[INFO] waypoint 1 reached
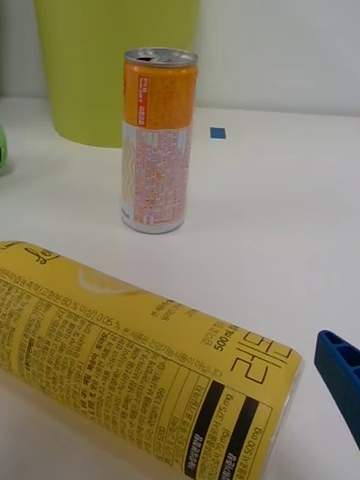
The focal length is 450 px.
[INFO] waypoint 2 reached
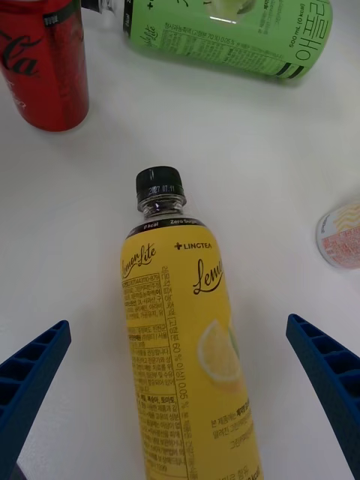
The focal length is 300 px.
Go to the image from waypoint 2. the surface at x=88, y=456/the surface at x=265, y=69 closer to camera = the surface at x=88, y=456
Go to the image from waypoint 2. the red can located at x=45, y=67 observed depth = 164 mm
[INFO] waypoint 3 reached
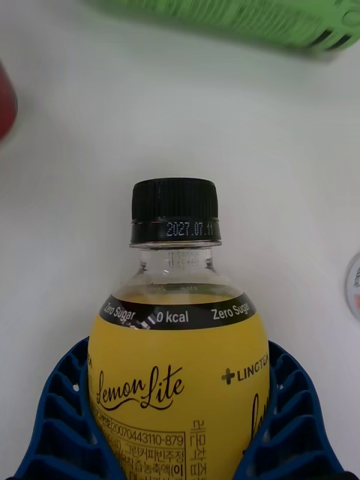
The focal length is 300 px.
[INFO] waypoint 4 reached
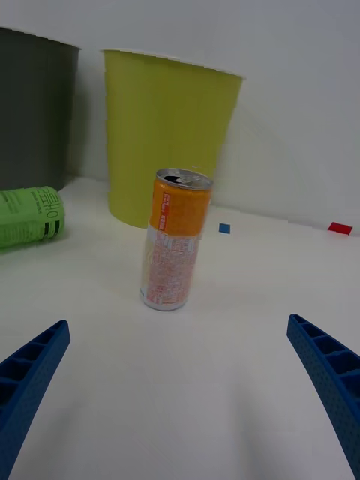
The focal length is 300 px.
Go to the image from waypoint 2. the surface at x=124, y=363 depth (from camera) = 197 mm
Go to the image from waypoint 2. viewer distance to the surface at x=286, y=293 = 237 mm
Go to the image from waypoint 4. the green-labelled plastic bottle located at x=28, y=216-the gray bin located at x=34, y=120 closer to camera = the green-labelled plastic bottle
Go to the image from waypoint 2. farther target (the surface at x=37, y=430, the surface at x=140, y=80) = the surface at x=140, y=80
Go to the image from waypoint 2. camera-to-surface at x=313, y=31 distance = 233 mm
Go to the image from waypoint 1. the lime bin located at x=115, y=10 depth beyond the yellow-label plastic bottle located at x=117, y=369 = 230 mm
